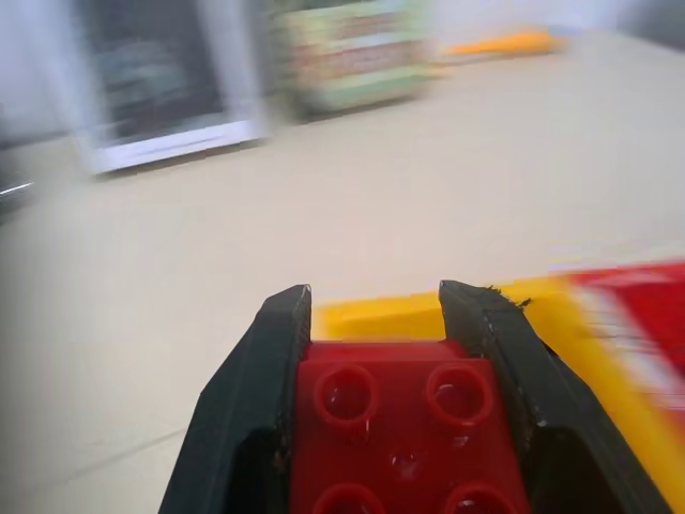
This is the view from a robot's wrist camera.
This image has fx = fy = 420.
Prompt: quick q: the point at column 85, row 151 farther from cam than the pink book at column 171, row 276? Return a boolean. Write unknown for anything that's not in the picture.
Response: unknown

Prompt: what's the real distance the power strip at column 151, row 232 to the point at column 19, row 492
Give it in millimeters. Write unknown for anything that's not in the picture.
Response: unknown

Prompt: Give me the range from the camera to the block at column 398, row 428. Give it in millimeters. Write unknown for anything that's not in the picture.
Response: 64

